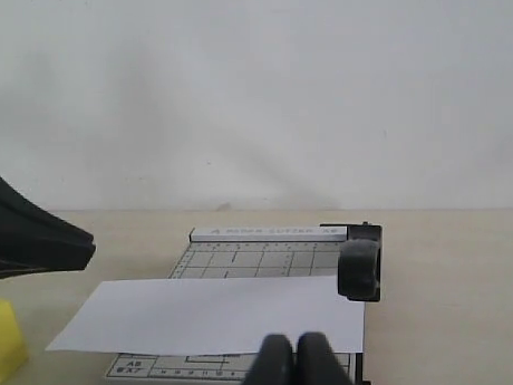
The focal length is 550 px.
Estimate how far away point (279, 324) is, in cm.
43.2
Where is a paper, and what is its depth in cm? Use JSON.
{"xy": [163, 316], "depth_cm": 45.4}
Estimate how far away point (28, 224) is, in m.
0.31
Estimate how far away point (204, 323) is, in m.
0.44
